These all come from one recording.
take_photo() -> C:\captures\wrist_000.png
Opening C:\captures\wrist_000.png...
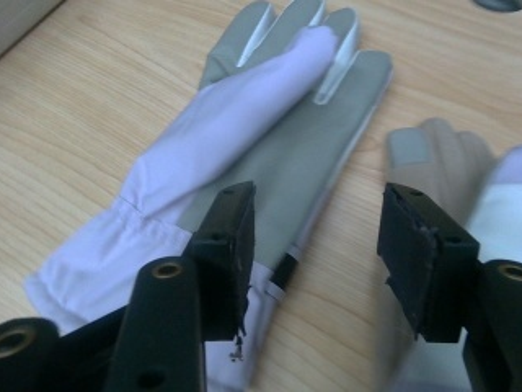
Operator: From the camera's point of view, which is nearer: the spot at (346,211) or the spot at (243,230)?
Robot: spot at (243,230)
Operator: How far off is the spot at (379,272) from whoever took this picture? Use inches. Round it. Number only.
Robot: 7
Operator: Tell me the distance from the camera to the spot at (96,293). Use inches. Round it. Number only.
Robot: 6
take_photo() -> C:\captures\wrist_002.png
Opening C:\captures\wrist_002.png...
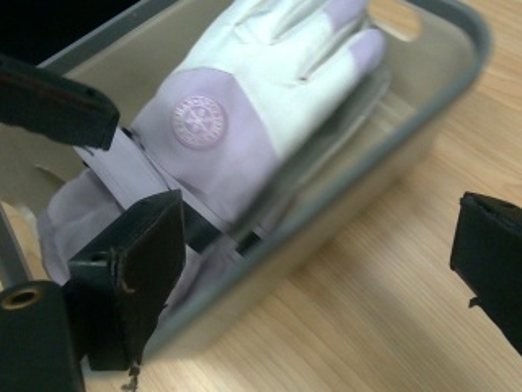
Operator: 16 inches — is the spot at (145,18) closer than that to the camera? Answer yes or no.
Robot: Yes
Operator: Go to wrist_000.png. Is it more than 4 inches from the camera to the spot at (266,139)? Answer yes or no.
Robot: Yes
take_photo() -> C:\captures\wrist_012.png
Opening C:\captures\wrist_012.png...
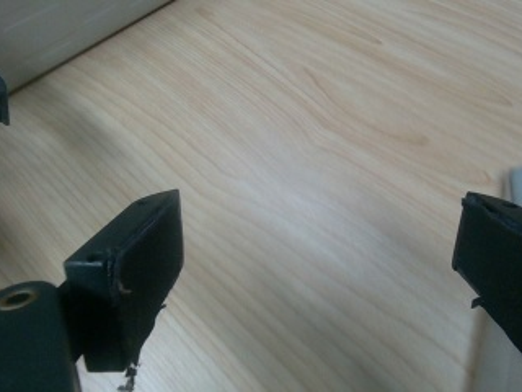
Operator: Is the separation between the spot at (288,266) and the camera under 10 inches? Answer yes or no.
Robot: Yes
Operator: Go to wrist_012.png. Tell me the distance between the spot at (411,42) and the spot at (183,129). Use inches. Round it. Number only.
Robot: 7
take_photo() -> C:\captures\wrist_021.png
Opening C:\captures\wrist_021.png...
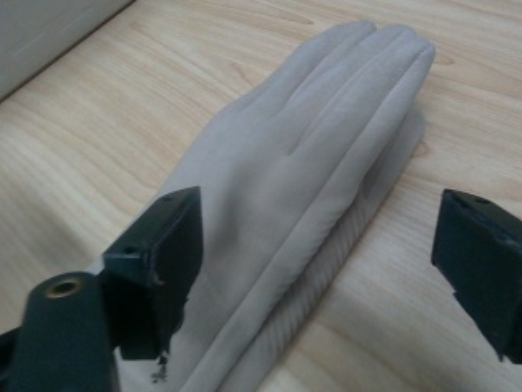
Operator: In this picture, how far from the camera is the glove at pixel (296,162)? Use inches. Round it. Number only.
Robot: 6
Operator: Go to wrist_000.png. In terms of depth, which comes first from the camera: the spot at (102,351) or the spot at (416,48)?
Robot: spot at (102,351)
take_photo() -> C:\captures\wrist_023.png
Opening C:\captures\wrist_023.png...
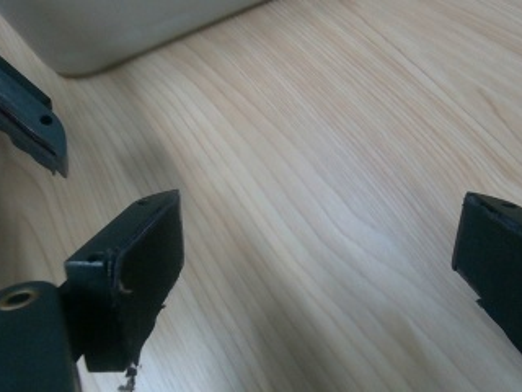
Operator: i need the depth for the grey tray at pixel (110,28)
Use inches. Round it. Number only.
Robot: 8
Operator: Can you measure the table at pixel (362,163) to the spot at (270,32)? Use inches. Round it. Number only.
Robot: 5
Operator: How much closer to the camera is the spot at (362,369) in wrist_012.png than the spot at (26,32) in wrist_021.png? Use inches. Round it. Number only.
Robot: 4
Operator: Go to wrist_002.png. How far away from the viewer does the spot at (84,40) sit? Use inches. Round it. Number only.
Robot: 9
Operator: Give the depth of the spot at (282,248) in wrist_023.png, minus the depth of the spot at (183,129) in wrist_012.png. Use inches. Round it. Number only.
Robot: -3
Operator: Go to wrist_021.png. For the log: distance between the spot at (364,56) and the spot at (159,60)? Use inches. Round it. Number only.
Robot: 6
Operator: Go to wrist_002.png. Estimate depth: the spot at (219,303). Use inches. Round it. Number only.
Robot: 6
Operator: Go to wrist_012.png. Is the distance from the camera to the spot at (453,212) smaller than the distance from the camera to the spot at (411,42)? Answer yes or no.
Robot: Yes
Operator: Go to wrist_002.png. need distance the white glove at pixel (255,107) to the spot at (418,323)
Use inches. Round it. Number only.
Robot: 6
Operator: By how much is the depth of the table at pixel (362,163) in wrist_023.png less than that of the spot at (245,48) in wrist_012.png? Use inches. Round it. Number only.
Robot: 4
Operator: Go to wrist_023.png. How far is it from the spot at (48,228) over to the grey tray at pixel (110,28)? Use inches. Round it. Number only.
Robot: 4
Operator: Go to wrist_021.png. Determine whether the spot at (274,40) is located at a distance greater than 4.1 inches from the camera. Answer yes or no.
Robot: Yes
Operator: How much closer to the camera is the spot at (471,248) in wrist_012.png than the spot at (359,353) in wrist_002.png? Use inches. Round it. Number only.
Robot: 5
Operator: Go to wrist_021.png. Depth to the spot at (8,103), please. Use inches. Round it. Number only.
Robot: 11
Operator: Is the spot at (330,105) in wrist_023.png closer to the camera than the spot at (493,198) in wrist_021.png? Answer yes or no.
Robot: No
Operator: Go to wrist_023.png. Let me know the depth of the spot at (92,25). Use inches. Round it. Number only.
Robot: 8
